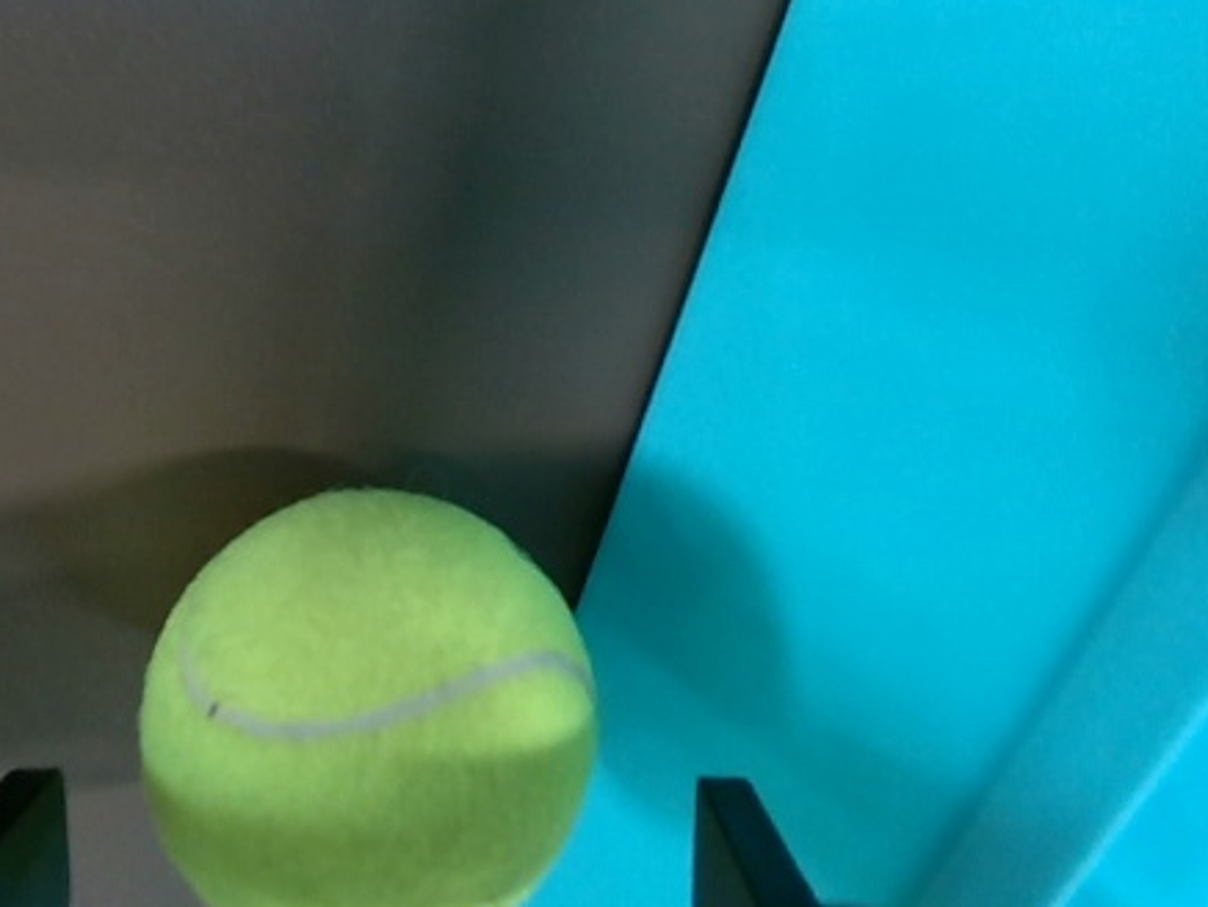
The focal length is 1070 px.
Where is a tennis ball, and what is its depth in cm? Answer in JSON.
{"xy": [371, 698], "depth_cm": 14.2}
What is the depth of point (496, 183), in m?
0.166
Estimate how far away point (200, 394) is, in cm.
15.8
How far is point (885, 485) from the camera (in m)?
0.153
